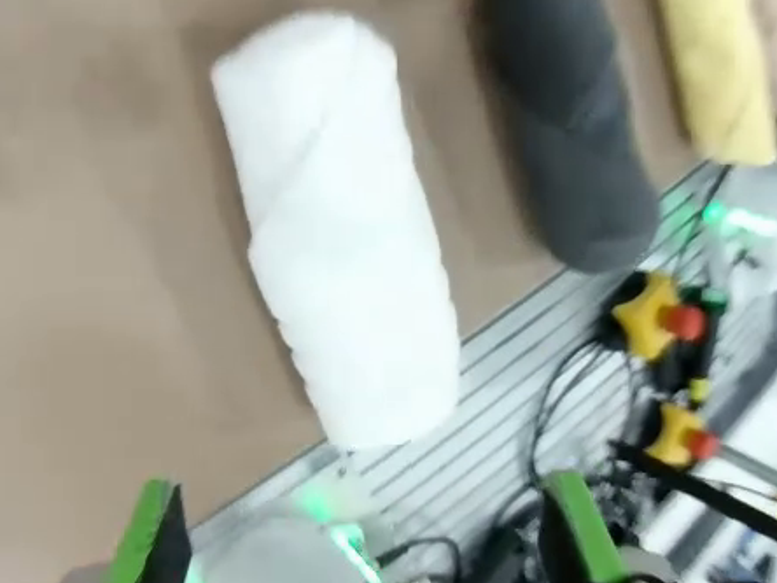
Which horizontal direction in the frame leads the dark grey towel at pixel (543,16) to the white towel at pixel (345,251)?
Left

Is the white towel at pixel (345,251) broader than 7 inches?
No

To head to the dark grey towel at pixel (543,16), should the white towel at pixel (345,251) move down or up in the image?
Up

